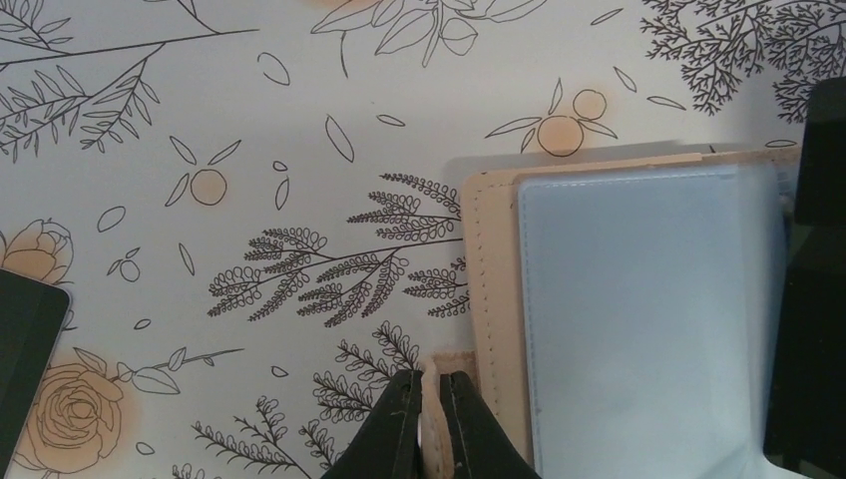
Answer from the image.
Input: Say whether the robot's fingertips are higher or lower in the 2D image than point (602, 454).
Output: The robot's fingertips are higher in the 2D image.
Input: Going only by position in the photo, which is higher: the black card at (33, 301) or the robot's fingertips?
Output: The black card at (33, 301) is higher in the photo.
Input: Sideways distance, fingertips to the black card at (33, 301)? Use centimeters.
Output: Maybe 9.9 cm left.
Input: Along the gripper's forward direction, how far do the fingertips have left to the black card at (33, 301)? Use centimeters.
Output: 1.6 cm forward.
